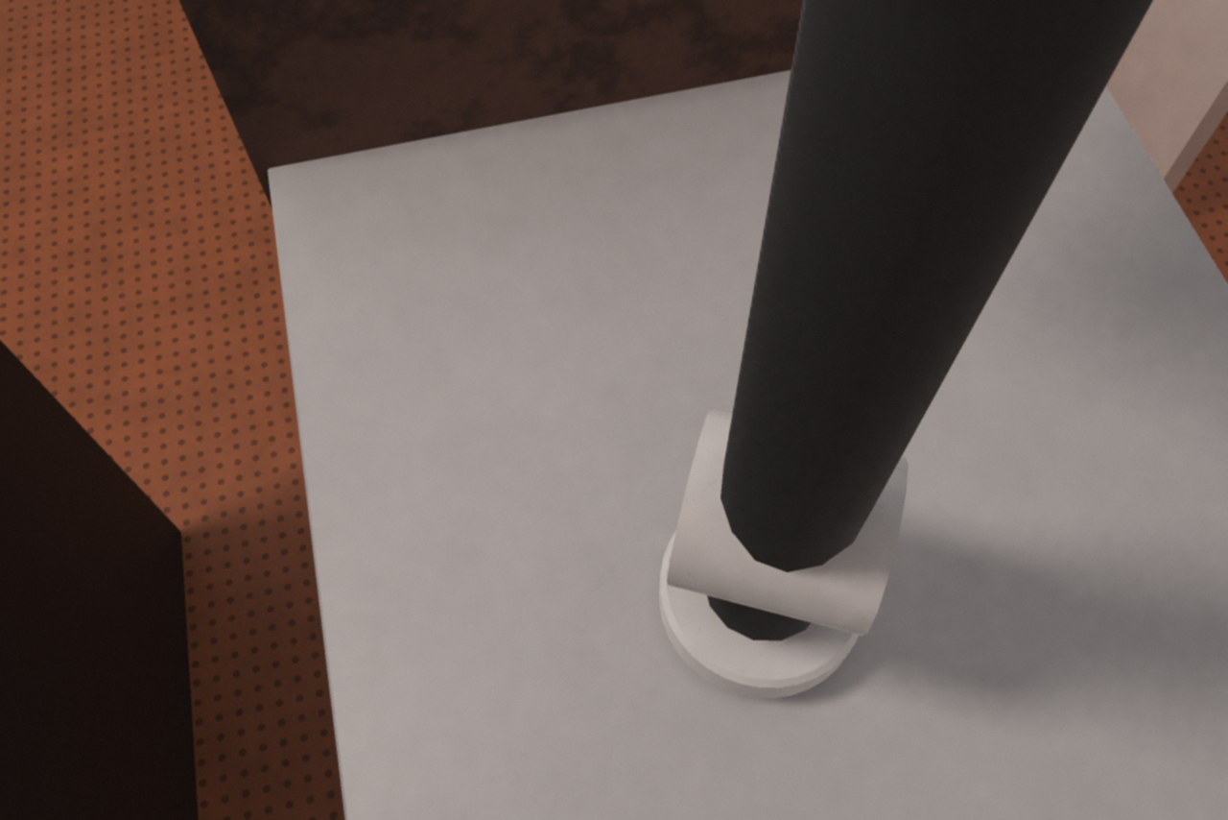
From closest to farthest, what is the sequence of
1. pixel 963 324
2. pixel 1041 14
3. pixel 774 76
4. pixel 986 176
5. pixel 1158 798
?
pixel 1041 14
pixel 986 176
pixel 963 324
pixel 1158 798
pixel 774 76

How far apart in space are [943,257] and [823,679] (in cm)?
45.6

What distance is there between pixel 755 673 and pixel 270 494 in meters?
1.002

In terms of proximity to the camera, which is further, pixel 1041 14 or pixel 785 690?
pixel 785 690

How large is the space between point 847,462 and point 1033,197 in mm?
166

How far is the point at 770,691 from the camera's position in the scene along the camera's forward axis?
2.255 ft

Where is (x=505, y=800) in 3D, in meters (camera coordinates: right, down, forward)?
(-0.067, 0.240, 0.678)

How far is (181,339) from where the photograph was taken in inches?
64.16

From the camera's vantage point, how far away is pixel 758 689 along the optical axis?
684mm

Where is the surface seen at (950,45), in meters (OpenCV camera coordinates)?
(0.071, -0.077, 0.232)

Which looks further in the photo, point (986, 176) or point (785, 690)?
point (785, 690)

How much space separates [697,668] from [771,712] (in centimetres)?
5.5

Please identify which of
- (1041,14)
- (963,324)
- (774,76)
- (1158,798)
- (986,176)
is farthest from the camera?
(774,76)

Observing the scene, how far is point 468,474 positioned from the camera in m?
0.783

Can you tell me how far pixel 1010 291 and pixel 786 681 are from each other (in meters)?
0.371

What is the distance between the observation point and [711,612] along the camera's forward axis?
69.7 cm

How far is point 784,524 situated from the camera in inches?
20.21

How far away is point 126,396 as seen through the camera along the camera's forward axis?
1.585 m

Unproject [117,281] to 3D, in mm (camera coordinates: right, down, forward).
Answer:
(-756, -195, 1680)

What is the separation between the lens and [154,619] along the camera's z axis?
51.59 inches

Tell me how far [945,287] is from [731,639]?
16.26 inches

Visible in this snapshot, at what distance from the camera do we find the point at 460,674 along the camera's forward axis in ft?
2.347
